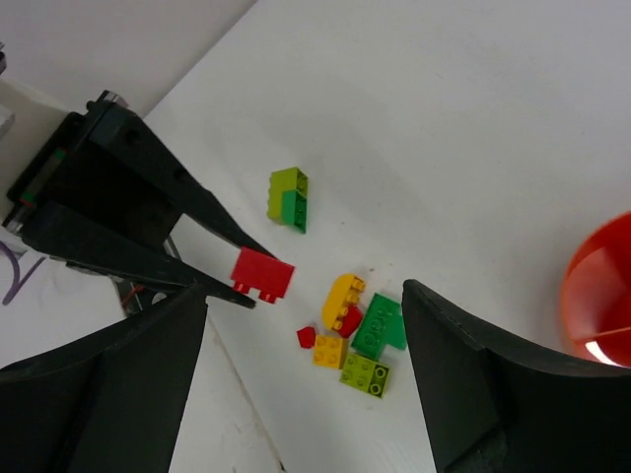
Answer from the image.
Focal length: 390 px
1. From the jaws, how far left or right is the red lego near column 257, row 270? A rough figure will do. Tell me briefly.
Maybe 3 centimetres left.
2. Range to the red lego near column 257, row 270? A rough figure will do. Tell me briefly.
21 centimetres, roughly.
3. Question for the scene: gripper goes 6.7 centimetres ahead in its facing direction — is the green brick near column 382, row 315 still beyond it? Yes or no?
yes
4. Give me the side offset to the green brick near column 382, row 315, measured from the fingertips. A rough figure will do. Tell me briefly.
About 7 centimetres right, I think.
